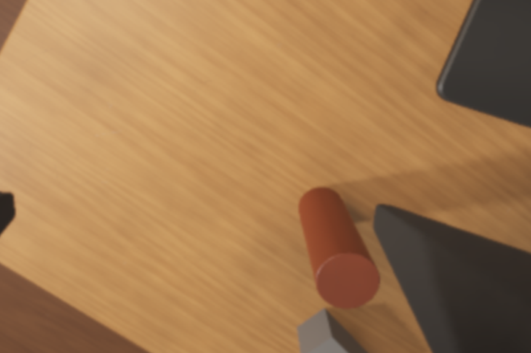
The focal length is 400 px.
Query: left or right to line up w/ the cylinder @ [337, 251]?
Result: Right
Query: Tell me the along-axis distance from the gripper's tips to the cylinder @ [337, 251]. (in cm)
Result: Roughly 7.0 cm
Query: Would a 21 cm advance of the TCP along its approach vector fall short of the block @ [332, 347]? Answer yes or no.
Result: No
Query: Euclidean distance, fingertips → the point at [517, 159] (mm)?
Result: Roughly 252 mm
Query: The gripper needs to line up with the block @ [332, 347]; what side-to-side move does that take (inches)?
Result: Right 3.1 in
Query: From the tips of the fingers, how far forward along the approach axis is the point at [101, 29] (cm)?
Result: Roughly 16.1 cm
